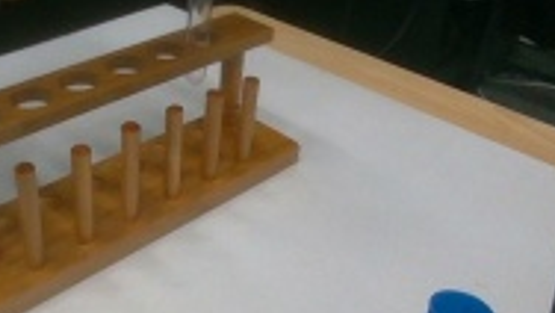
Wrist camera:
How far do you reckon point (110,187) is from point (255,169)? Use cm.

9.1

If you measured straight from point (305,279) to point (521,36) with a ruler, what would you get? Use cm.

211.1

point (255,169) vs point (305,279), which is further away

point (255,169)

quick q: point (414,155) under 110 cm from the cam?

Yes.

